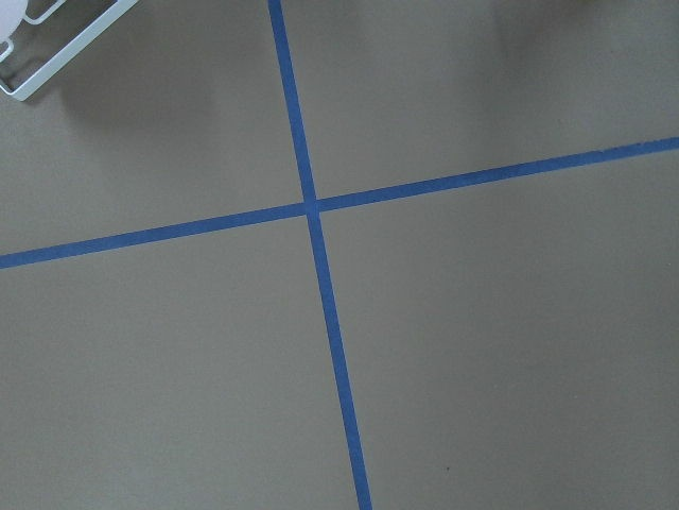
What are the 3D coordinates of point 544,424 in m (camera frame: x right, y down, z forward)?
(0.159, 0.129, 0.384)

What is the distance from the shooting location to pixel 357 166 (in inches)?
15.01

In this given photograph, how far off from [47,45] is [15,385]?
25.9 centimetres

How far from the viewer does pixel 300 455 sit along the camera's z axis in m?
0.377

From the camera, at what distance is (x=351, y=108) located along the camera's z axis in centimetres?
38.2

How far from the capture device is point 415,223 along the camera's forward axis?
0.382 m

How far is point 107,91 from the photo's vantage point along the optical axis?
37.6cm

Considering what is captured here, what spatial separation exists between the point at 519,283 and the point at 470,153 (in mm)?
108

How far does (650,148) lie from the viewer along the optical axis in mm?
389

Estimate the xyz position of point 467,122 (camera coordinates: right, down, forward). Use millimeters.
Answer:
(99, -105, 384)

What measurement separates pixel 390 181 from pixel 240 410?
21.0 centimetres

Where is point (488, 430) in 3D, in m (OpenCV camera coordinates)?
(0.115, 0.134, 0.382)

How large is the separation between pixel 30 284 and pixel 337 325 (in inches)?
9.25

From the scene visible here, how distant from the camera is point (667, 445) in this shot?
38.7 cm

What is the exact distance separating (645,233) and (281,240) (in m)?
0.286

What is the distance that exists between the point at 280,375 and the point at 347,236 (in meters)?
0.118

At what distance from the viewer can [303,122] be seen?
380 millimetres

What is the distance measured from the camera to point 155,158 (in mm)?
376
